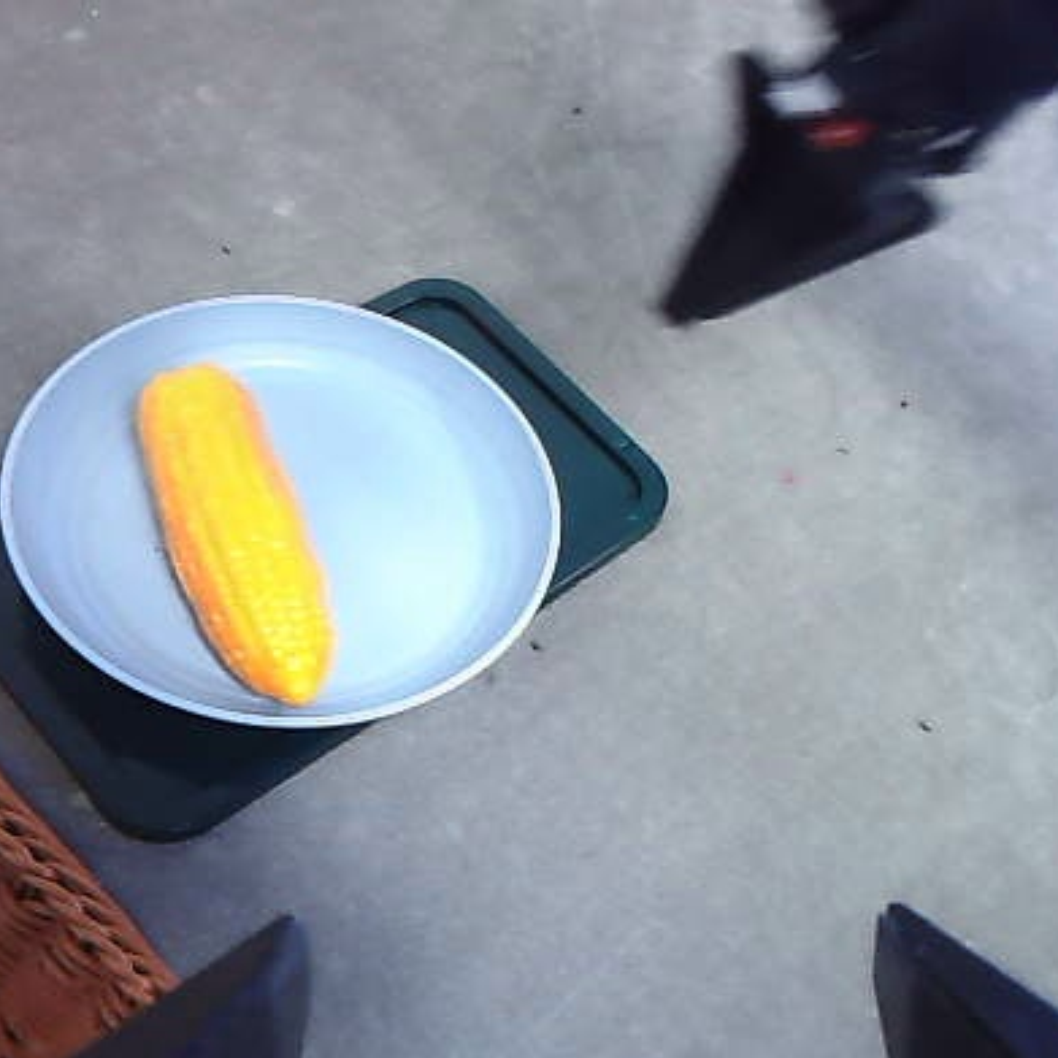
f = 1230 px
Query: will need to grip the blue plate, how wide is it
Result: 203 mm
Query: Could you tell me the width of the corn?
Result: 49 mm
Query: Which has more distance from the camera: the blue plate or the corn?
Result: the blue plate
